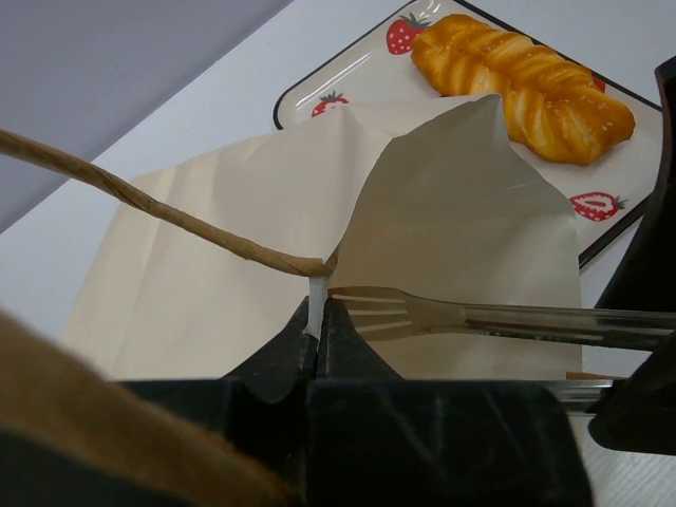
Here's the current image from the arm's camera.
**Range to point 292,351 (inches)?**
3.7 inches

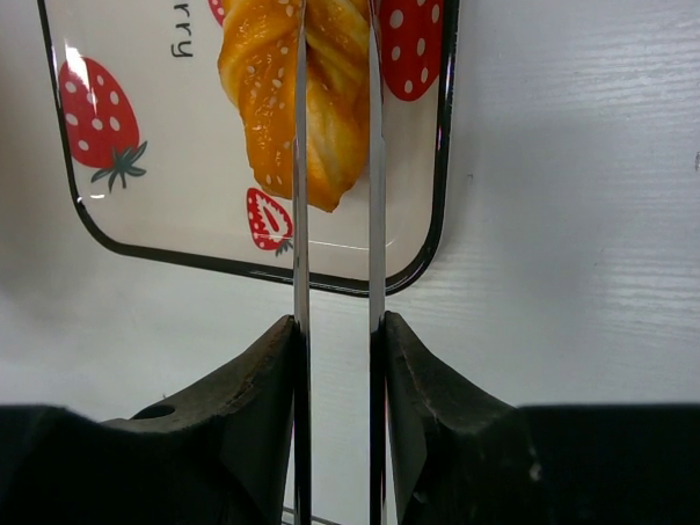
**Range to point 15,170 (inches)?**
14.4 inches

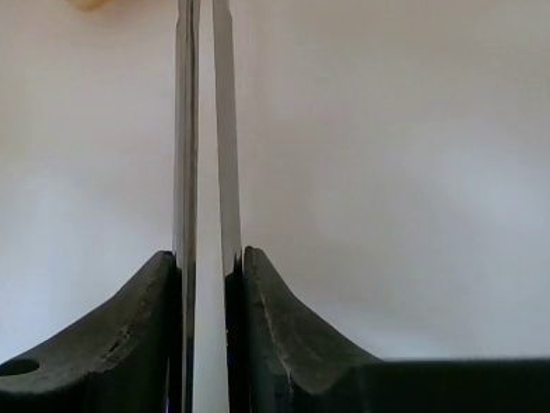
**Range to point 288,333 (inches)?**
3.5 inches

